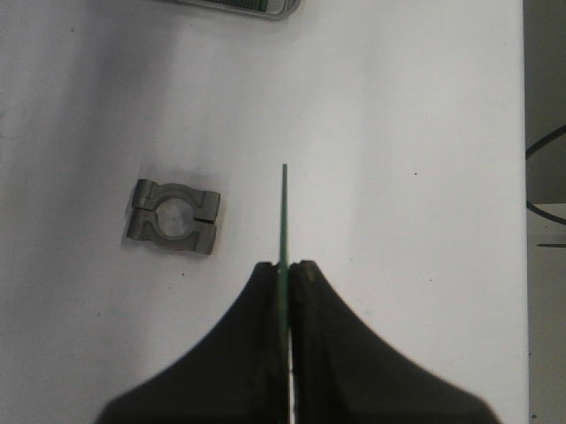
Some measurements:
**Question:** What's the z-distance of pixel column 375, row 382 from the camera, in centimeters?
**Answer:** It's about 6 centimeters away.

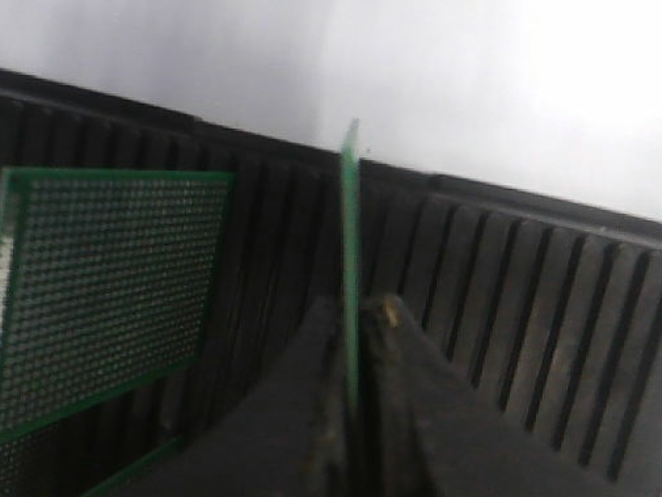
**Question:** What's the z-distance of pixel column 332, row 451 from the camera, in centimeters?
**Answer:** It's about 8 centimeters away.

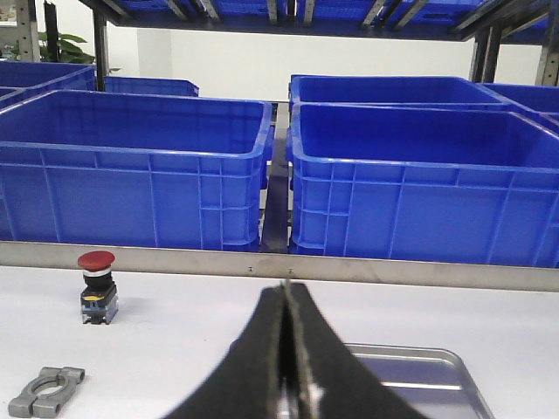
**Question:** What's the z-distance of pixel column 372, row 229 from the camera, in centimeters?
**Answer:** It's about 59 centimeters away.

